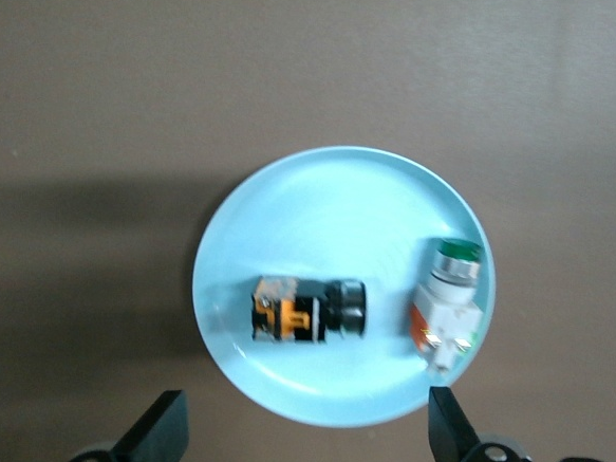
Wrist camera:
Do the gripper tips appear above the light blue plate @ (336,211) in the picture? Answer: No.
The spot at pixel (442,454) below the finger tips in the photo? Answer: Yes.
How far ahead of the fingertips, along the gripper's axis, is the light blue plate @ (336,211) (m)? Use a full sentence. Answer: The axial distance from the jaws to the light blue plate @ (336,211) is 0.096 meters.
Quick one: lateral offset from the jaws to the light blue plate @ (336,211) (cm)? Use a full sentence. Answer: The lateral move that lines the hand up with the light blue plate @ (336,211) is 1.0 centimeters right.
